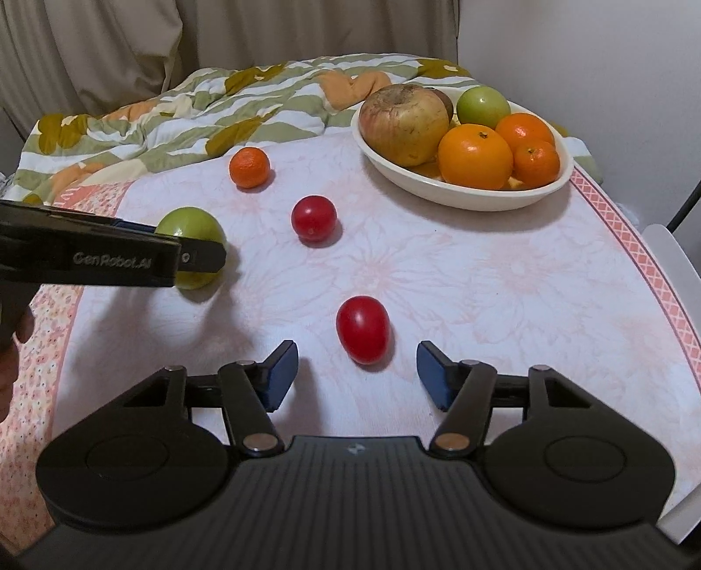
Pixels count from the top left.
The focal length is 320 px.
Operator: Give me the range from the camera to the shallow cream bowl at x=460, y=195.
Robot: 20.3 centimeters
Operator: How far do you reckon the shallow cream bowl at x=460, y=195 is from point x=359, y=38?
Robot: 134.3 centimeters
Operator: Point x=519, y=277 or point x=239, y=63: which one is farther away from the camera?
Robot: Point x=239, y=63
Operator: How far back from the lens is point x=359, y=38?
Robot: 115.2 centimeters
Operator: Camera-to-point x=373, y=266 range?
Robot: 20.8 centimeters
